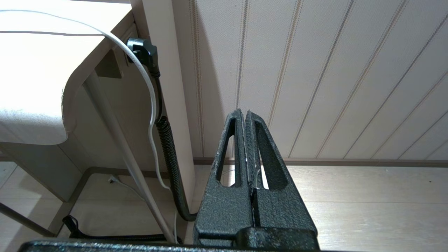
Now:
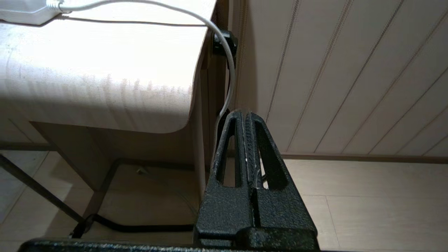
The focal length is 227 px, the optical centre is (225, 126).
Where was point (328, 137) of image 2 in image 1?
[300, 142]
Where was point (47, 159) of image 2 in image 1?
[17, 170]
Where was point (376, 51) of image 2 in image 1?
[334, 55]
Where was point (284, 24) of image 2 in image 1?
[236, 30]
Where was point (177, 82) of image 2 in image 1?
[44, 95]
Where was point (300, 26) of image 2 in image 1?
[253, 32]
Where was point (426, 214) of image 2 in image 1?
[402, 219]
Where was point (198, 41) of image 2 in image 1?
[87, 50]
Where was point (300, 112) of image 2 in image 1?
[267, 117]
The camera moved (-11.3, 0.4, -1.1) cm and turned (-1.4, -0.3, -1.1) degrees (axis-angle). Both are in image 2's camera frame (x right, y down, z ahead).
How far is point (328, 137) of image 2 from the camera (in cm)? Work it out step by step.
In image 1: (300, 142)
Lens distortion: small
Without the rotation = (300, 142) rotated by (1.4, 0.3, 1.1) degrees = (301, 138)
Parallax in x = 301 - 328 = -27 px
Pixels from centre = 301 - 225 = 76 px
Depth = (focal length * move right - pixels from centre * move ahead) / parallax = (227 * (-11.3) - 76 * (-1.1)) / (-27) = (-2565.1 - (-83.6)) / (-27) = -2481.5 / (-27) = 91.9 cm
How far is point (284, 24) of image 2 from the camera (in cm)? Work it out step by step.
In image 1: (236, 30)
Lens distortion: small
Without the rotation = (236, 30) rotated by (1.4, 0.3, 1.1) degrees = (239, 24)
Parallax in x = 239 - 284 = -45 px
Pixels from centre = 239 - 225 = 14 px
Depth = (focal length * move right - pixels from centre * move ahead) / parallax = (227 * (-11.3) - 14 * (-1.1)) / (-45) = (-2565.1 - (-15.4)) / (-45) = -2549.7 / (-45) = 56.7 cm
